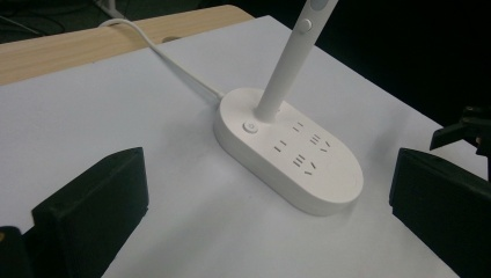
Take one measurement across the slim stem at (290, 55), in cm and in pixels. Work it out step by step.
True span ≈ 2.1 cm
Endpoints: (283, 51), (303, 62)
Apparent span = √((303 - 283)² + (62 - 51)²) = 23 px
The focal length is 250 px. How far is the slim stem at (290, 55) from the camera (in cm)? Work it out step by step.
Distance = focal length × true span / apparent span = 250 × 2.1 / 23 = 22.8 cm
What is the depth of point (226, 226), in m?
0.223
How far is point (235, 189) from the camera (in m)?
0.250
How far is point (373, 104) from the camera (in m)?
0.445
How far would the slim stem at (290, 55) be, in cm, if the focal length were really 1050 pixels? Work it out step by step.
Distance = focal length × true span / apparent span = 1050 × 2.1 / 23 = 95.9 cm
